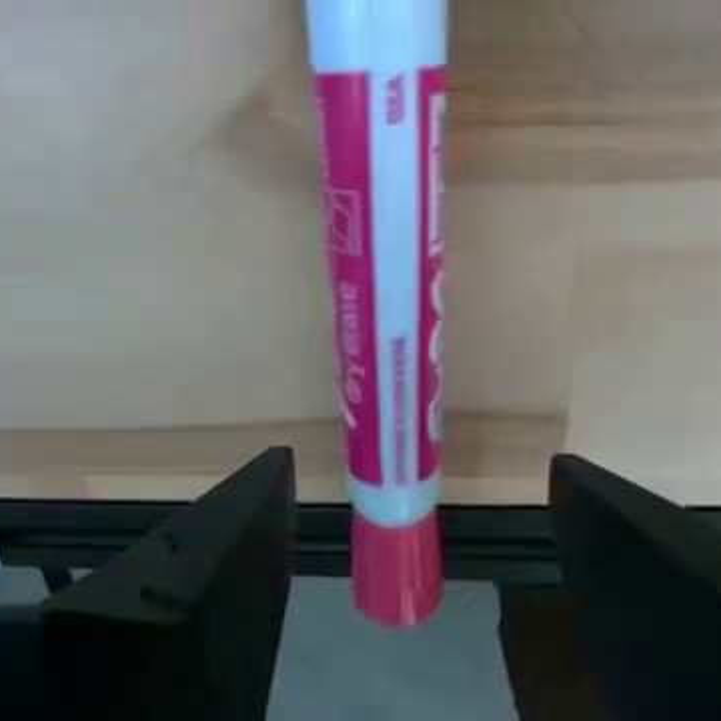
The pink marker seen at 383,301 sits 3.5cm from the gripper's fingertips.
